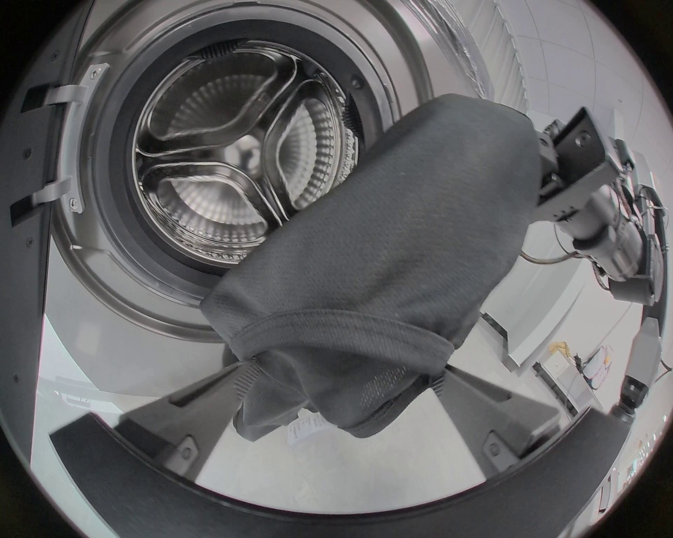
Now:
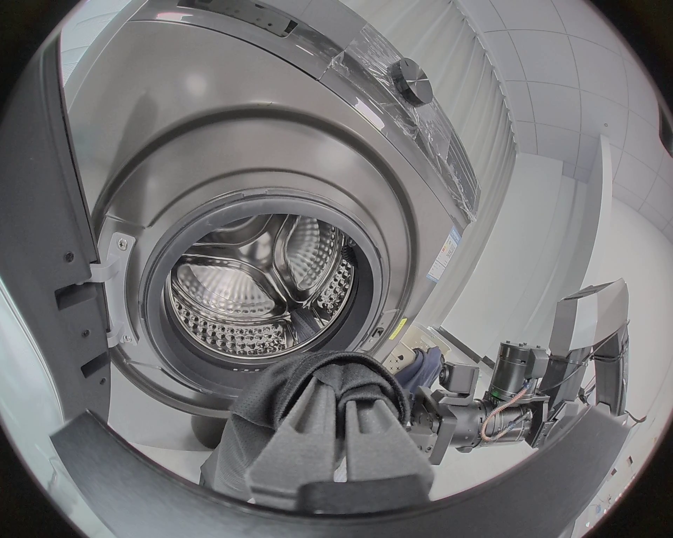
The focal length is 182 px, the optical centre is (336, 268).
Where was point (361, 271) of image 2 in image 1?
[369, 132]
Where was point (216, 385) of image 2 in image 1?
[177, 282]
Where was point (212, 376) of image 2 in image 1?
[175, 272]
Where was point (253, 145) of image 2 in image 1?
out of view
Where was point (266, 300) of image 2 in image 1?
[258, 220]
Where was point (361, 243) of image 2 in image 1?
[367, 74]
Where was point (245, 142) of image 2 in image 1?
out of view
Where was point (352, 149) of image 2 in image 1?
out of view
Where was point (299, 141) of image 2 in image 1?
out of view
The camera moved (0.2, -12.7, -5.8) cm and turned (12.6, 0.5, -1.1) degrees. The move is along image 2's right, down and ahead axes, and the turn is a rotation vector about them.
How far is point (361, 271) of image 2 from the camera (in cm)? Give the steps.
Same point in image 1: (369, 132)
Lens distortion: too large to triangulate
Estimated depth: about 28.3 cm
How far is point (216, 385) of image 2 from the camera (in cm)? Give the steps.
Same point in image 1: (177, 282)
Lens distortion: too large to triangulate
Estimated depth: about 21.0 cm
